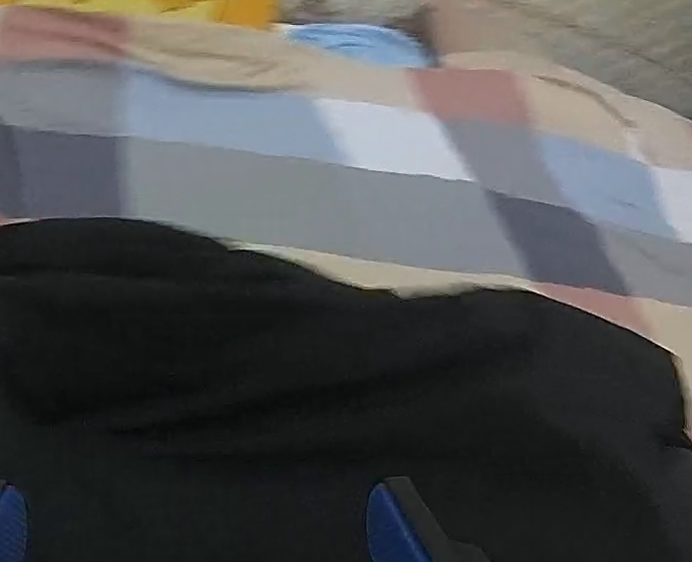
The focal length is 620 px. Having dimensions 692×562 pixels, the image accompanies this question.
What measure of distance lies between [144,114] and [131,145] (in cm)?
6.9

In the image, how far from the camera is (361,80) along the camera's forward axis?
0.91 metres

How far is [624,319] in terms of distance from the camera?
2.400 ft

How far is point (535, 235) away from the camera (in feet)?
2.56

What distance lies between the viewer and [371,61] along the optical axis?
977mm

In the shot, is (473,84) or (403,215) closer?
(403,215)

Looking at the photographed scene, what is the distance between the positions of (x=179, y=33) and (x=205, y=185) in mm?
288

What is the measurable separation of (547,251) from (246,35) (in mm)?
501

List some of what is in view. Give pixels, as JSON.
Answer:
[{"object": "black garment", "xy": [308, 427]}]

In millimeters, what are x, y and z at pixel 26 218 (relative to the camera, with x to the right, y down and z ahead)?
(-293, -62, 516)

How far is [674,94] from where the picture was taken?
51.81 inches

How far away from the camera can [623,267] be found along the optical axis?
2.681 feet

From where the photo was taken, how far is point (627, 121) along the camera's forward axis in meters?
1.04

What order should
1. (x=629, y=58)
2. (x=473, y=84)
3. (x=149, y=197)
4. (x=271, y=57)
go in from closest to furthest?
(x=149, y=197) < (x=271, y=57) < (x=473, y=84) < (x=629, y=58)

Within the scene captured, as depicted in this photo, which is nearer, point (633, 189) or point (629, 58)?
point (633, 189)

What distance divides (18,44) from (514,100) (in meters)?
0.75

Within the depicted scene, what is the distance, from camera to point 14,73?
668mm

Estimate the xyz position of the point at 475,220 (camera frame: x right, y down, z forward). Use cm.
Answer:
(16.3, -7.4, 75.4)
